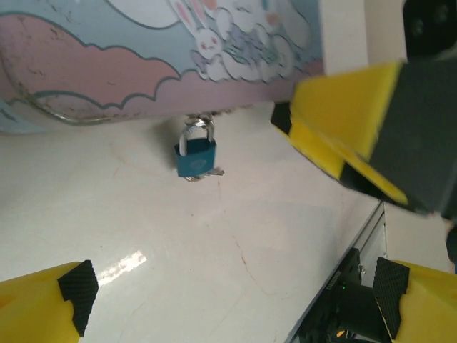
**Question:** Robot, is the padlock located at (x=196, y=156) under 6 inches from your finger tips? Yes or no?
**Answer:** yes

